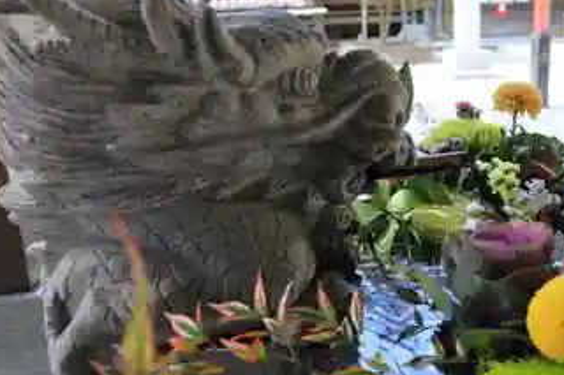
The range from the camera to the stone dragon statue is 1.093 metres.
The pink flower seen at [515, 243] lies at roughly 1.137 metres from the camera.
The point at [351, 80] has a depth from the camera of 1.209 metres.
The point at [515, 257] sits 1.123 metres from the camera.
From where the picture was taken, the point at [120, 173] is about 1.094 metres away.
